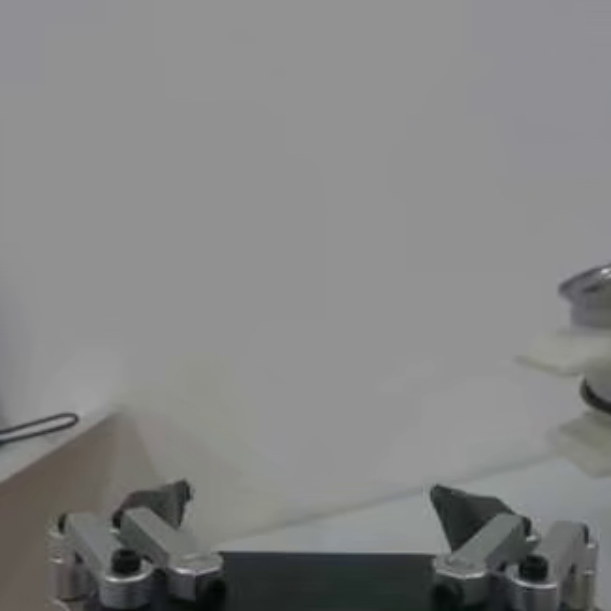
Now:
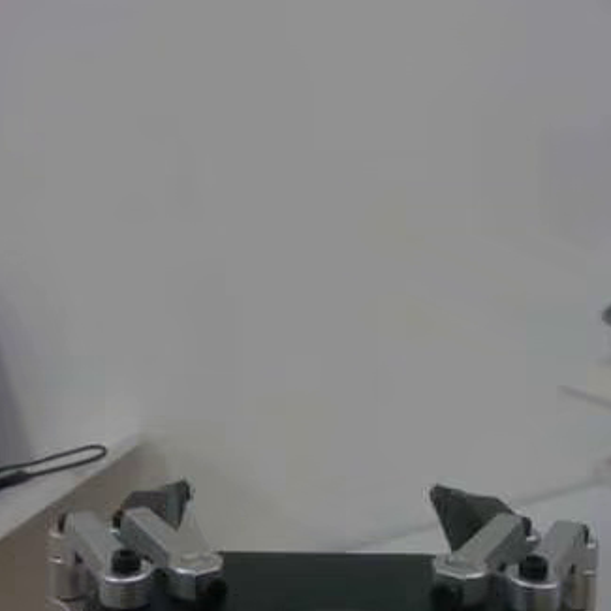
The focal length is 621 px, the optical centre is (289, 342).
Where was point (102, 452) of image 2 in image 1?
[74, 419]
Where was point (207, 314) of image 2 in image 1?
[181, 286]
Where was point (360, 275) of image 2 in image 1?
[332, 248]
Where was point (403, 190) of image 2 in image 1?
[376, 165]
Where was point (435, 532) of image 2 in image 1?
[401, 501]
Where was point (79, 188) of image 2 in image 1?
[53, 157]
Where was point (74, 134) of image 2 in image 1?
[48, 102]
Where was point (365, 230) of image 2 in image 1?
[338, 204]
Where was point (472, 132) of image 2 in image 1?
[445, 108]
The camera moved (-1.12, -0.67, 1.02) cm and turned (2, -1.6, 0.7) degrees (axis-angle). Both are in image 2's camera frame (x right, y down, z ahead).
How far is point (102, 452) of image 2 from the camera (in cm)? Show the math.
In image 1: (74, 419)
Lens distortion: small
Corrected for the turn = (74, 419) rotated by (-2, 1.6, -0.7) degrees = (93, 443)
Shift in x = 93 - 102 = -9 px, too small to triangulate
Depth by eye ≈ 63.0 cm
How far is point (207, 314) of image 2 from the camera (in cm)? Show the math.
In image 1: (181, 286)
Lens distortion: small
Corrected for the turn = (181, 286) rotated by (-2, 1.6, -0.7) degrees = (198, 309)
Shift in x = 198 - 207 = -9 px, too small to triangulate
Depth by eye ≈ 74.8 cm
